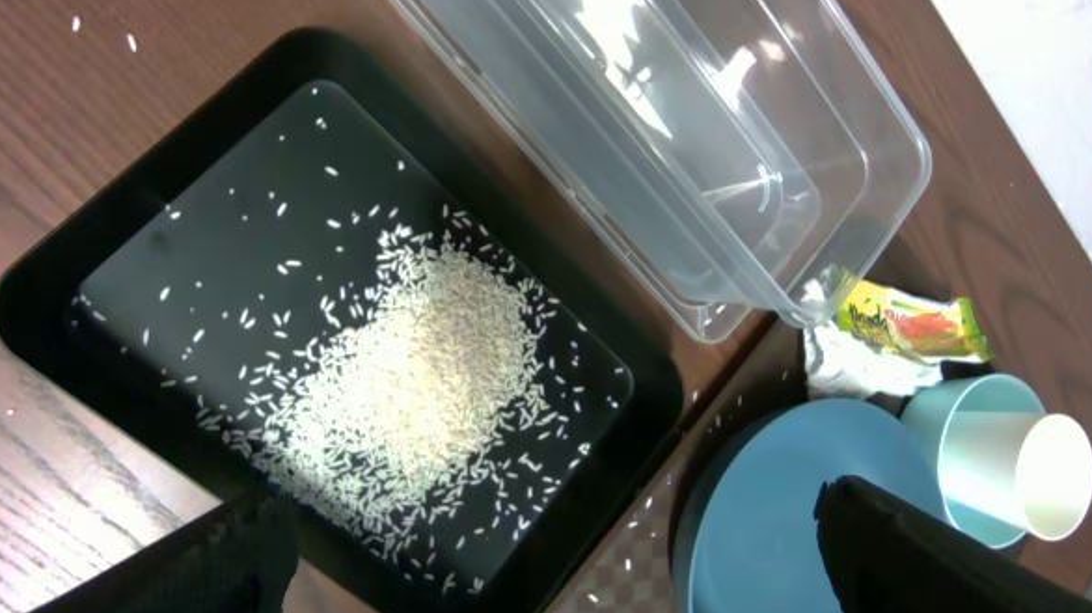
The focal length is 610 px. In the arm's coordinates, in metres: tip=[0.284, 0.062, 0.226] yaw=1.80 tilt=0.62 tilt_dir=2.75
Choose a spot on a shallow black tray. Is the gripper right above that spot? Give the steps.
Shallow black tray: pixel (66, 343)
Going straight down, the gripper lands at: (376, 377)
Offset right in the image: about -0.132 m
Offset up in the image: about 0.018 m
Image right, in the arm's axes = (cos(yaw), sin(yaw)) = (cos(1.80), sin(1.80)) = (-0.227, 0.974)
Image up, in the arm's axes = (-sin(yaw), cos(yaw)) = (-0.974, -0.227)
Move = offset right * image right + offset up * image up = -0.132 * (-0.227, 0.974) + 0.018 * (-0.974, -0.227) = (0.012, -0.133) m
Goal = tip + move = (0.284, 0.062) + (0.012, -0.133) = (0.296, -0.071) m
Distance to move = sqrt(0.012^2 + (-0.133)^2) = 0.134 m
Lined up (within 0.02 m)? 0.134 >= 0.02, so no
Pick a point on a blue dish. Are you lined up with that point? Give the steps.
Blue dish: pixel (748, 569)
Going straight down, the gripper lands at: (376, 377)
Offset right in the image: about 0.234 m
Offset up in the image: about -0.131 m
Image right, in the arm's axes = (cos(yaw), sin(yaw)) = (cos(1.80), sin(1.80)) = (-0.227, 0.974)
Image up, in the arm's axes = (-sin(yaw), cos(yaw)) = (-0.974, -0.227)
Move = offset right * image right + offset up * image up = 0.234 * (-0.227, 0.974) + (-0.131) * (-0.974, -0.227) = (0.074, 0.258) m
Goal = tip + move = (0.284, 0.062) + (0.074, 0.258) = (0.358, 0.320) m
Distance to move = sqrt(0.074^2 + 0.258^2) = 0.268 m
Lined up (within 0.02 m)? 0.268 >= 0.02, so no
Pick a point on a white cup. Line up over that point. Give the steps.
White cup: pixel (1018, 457)
Going straight down, the gripper lands at: (376, 377)
Offset right in the image: about 0.365 m
Offset up in the image: about -0.051 m
Image right, in the arm's axes = (cos(yaw), sin(yaw)) = (cos(1.80), sin(1.80)) = (-0.227, 0.974)
Image up, in the arm's axes = (-sin(yaw), cos(yaw)) = (-0.974, -0.227)
Move = offset right * image right + offset up * image up = 0.365 * (-0.227, 0.974) + (-0.051) * (-0.974, -0.227) = (-0.033, 0.367) m
Goal = tip + move = (0.284, 0.062) + (-0.033, 0.367) = (0.251, 0.429) m
Distance to move = sqrt((-0.033)^2 + 0.367^2) = 0.368 m
Lined up already (within 0.02 m)? 0.368 >= 0.02, so no
